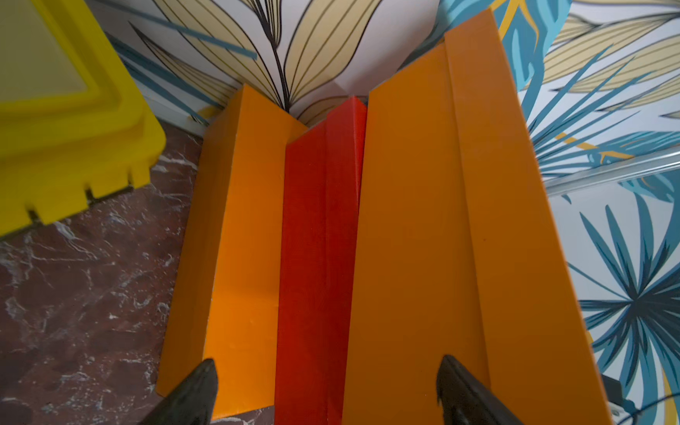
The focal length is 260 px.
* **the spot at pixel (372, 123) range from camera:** 27.5 centimetres
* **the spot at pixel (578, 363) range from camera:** 11.6 centimetres
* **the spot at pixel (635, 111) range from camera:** 45.9 centimetres
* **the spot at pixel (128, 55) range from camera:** 30.1 centimetres
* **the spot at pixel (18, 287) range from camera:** 21.8 centimetres
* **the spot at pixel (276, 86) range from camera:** 36.2 centimetres
